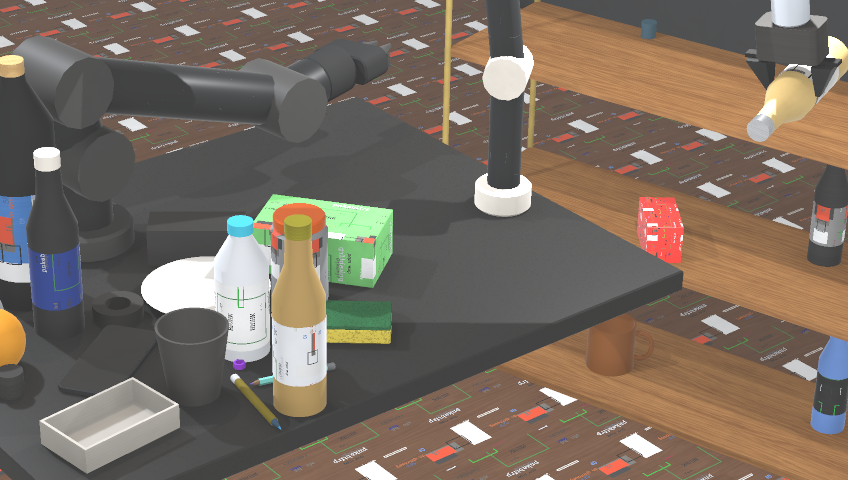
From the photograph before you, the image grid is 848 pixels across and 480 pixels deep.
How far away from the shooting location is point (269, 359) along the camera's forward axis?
7.640 ft

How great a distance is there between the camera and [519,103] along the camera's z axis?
8.565 ft

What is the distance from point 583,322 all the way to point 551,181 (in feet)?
4.428

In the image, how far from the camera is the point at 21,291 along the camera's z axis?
2404 mm

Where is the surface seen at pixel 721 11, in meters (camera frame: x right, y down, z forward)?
(0.765, -0.587, 5.116)

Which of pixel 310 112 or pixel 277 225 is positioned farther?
pixel 310 112

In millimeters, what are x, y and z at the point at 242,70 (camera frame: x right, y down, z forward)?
(-247, -231, 2713)

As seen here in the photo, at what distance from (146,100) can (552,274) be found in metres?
0.559

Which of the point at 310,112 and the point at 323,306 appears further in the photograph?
the point at 310,112

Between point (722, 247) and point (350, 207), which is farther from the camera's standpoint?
point (722, 247)

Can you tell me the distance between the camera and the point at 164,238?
2508mm

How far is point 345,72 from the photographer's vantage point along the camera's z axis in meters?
2.767

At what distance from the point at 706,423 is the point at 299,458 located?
740mm

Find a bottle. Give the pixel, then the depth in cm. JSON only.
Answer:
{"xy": [793, 94], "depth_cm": 249.7}

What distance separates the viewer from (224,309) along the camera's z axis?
2295 millimetres

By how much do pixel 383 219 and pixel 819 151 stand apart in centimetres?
98.3

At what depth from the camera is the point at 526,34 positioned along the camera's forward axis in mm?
3629

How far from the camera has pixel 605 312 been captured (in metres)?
2.474
